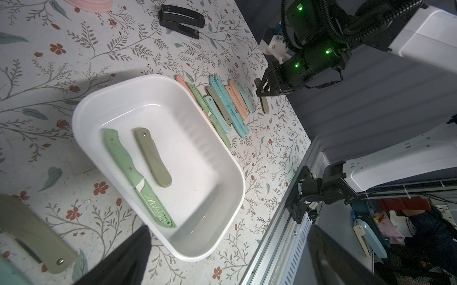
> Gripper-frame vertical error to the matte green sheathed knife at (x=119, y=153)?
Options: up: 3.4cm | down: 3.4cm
down: 3.4cm
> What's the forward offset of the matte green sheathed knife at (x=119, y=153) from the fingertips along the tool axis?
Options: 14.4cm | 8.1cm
14.4cm
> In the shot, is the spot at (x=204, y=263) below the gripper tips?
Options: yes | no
yes
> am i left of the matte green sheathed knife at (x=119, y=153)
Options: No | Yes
No
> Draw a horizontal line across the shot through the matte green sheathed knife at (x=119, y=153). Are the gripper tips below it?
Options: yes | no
yes
